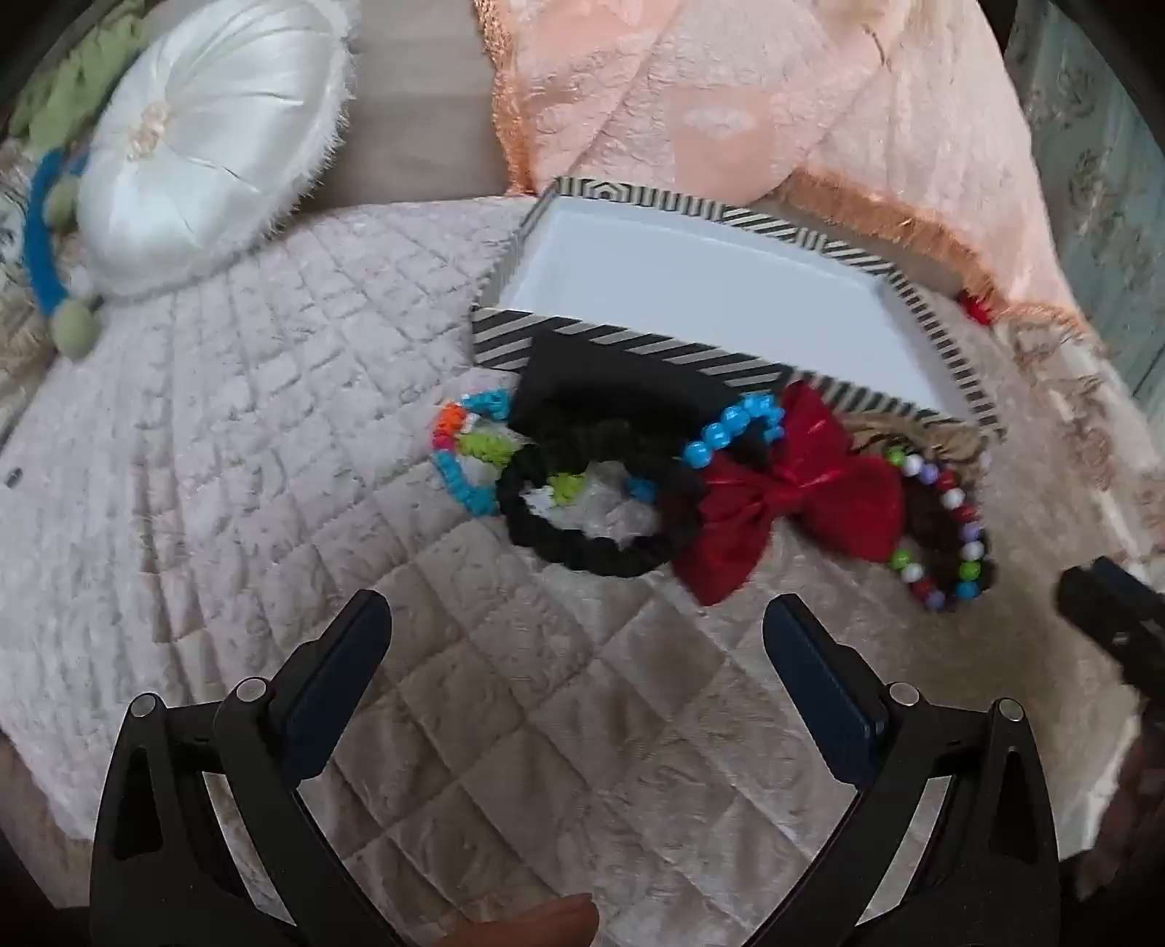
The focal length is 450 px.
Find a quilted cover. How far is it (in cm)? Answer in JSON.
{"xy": [228, 468], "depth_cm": 16.9}
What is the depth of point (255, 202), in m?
0.260
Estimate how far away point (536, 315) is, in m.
0.186
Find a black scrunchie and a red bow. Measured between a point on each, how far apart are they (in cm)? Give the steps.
Black scrunchie: pixel (568, 452), depth ≈ 16.2 cm
Red bow: pixel (843, 497), depth ≈ 15.6 cm
Difference across the image ≈ 11.1 cm
Depth difference = 16.2 - 15.6 = 0.6 cm
Total distance = √(difference across the image² + depth difference²) = √(11.1² + 0.6²) = 11.1 cm
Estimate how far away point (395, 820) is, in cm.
9.6
